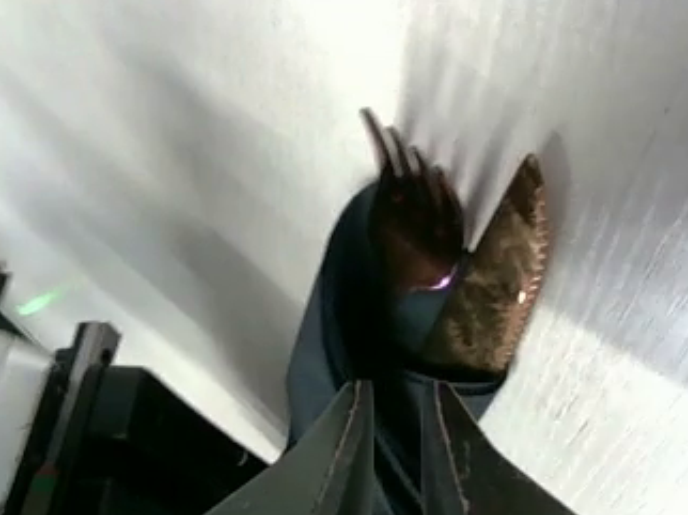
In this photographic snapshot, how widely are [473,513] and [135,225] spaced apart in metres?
0.251

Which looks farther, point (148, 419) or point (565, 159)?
point (148, 419)

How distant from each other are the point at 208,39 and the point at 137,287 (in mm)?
152

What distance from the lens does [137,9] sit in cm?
23.7

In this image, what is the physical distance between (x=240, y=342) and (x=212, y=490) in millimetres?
79

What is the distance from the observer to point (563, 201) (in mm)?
163

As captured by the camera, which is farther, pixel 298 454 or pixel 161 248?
pixel 161 248

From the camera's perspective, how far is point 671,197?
5.78 inches

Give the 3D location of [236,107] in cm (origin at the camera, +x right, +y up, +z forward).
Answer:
(-2.9, 4.1, 23.0)

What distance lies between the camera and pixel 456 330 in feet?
0.577

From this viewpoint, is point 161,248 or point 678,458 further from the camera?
point 161,248

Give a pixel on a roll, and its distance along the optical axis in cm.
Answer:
(342, 295), 18.7 cm

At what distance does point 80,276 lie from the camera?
15.40 inches

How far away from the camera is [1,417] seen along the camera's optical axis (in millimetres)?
169

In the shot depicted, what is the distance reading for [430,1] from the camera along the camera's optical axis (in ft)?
0.538

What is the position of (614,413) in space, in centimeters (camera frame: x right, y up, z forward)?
(6.3, -3.6, 18.9)

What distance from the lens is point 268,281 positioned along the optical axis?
26.8 cm

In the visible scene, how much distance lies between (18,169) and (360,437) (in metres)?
0.293

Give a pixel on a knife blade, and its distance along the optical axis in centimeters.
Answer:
[501, 270], 16.6 centimeters
